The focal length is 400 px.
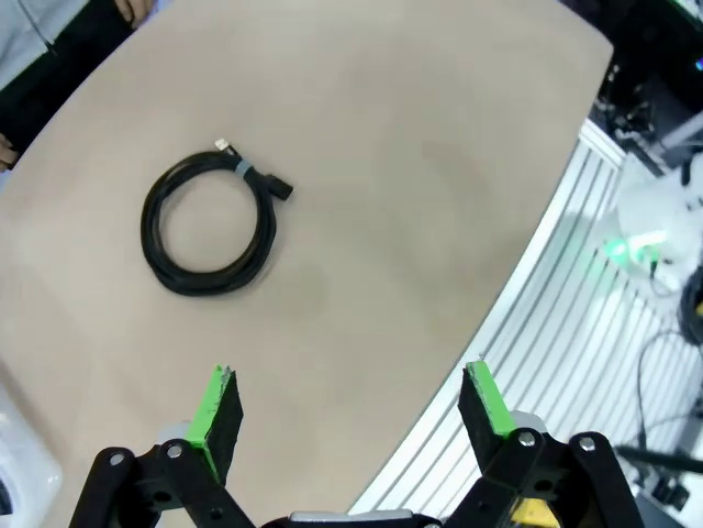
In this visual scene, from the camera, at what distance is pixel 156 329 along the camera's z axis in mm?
377

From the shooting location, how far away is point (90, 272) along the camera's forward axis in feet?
1.25

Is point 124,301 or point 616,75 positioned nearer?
point 124,301

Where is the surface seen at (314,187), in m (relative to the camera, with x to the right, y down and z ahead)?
(-0.039, -0.088, 0.419)

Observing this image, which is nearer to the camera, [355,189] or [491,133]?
[355,189]

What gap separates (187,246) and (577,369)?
0.59 m

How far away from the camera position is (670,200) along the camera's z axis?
18.82 inches

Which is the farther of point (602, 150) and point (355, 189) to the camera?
point (602, 150)

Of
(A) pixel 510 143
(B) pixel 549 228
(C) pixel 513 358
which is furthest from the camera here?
(B) pixel 549 228

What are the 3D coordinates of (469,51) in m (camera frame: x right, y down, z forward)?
(0.164, -0.303, 0.477)

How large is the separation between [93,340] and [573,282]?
68.1 centimetres

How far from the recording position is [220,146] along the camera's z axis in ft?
1.36

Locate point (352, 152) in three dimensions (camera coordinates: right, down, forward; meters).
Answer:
(0.001, -0.131, 0.431)

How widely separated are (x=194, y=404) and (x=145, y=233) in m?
0.18

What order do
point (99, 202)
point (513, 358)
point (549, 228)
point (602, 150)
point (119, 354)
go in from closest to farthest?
point (119, 354) < point (99, 202) < point (513, 358) < point (549, 228) < point (602, 150)

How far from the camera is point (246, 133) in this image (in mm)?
425

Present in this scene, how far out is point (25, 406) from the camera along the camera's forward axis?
341mm

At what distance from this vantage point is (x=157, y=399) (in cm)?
36.3

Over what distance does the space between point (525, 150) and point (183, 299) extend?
43.6cm

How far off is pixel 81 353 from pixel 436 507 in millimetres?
510

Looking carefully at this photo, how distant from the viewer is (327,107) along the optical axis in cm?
44.0

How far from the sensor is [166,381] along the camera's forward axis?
14.47 inches

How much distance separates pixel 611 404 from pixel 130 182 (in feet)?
2.58
